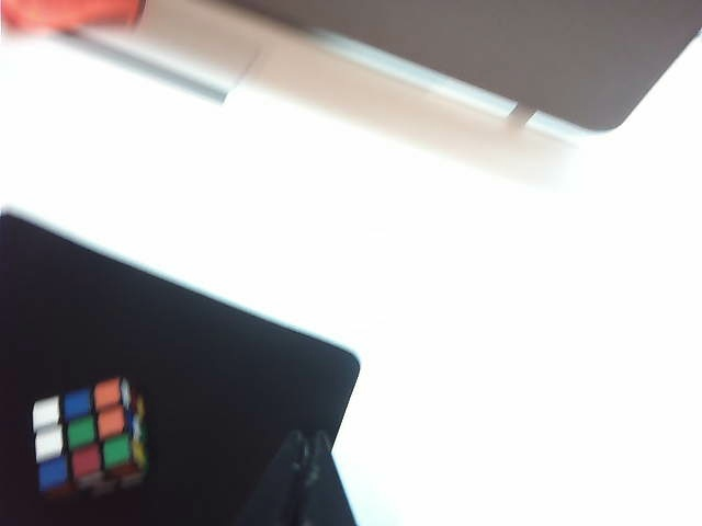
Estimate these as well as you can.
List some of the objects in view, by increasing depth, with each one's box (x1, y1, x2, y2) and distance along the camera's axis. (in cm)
- red object: [72, 445, 101, 478], 31.8 cm
- colorful rubik's cube: [33, 378, 147, 496], 32.4 cm
- black mat: [0, 215, 359, 526], 40.7 cm
- gray laptop: [226, 0, 702, 130], 50.4 cm

